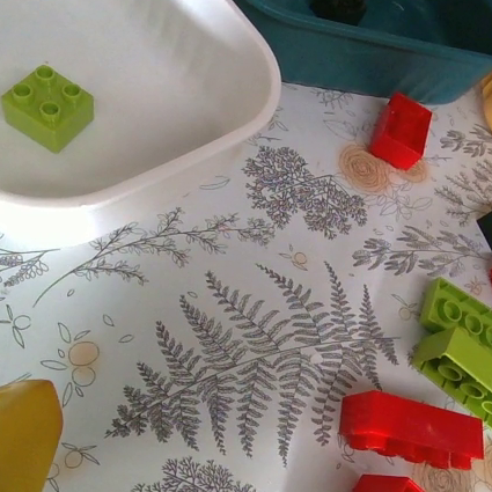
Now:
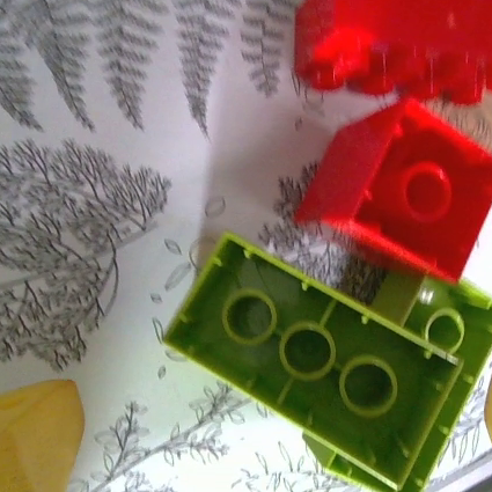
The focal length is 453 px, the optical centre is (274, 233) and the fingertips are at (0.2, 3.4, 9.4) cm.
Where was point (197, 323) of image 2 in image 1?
out of view
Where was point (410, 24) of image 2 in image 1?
[408, 429]
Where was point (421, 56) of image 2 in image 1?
[414, 446]
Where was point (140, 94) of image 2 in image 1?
[254, 436]
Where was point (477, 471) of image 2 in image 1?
out of view
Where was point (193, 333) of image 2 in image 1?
out of view
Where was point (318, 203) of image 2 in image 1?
out of view
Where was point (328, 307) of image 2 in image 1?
out of view
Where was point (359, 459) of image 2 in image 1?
out of view
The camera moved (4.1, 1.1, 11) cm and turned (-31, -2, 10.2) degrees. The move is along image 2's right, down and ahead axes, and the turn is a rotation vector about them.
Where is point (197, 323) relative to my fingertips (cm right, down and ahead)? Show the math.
In image 1: out of view, so can't triangulate
Depth by eye ≈ 11.4 cm
Right of the camera = (x − centre x) × depth ÷ focal length = (197 − 274) × 11.4 ÷ 453 = -1.9 cm
Down from the camera = (y − centre y) × depth ÷ focal length = (323 − 233) × 11.4 ÷ 453 = 2.3 cm
From the fingertips = (right, down, depth) − fingertips = (-1.9, 2.3, 11.4) − (0.2, 3.4, 9.4) = (-2.1, -1.1, 2.0) cm
Between the fingers? no
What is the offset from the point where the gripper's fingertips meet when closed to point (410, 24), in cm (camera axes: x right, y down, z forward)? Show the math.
In image 1: (408, 429)
Lens distortion: small
With the camera's turn undone = (408, 429) rotated by (31, 2, -10.2) degrees = (426, 148)
Shift in y = 148 − 24 = 124 px
Pixels from centre = 148 − 233 = -85 px
Depth = (focal length × move down − pixels from centre × move ahead) ÷ shift = (453 × 1.1 − (-85) × 11) ÷ 124 = (498.3 − (-935)) ÷ 124 = 1433.3 ÷ 124 = 11.6 cm
Right of the camera = (x − centre x) × depth ÷ focal length = (410 − 274) × 11.6 ÷ 453 = 3.5 cm
Down from the camera = (y − centre y) × depth ÷ focal length = (24 − 233) × 11.6 ÷ 453 = -5.4 cm
From the fingertips = (right, down, depth) − fingertips = (3.5, -5.4, 11.6) − (0.2, 3.4, 9.4) = (3.3, -8.8, 2.2) cm
Between the fingers? no
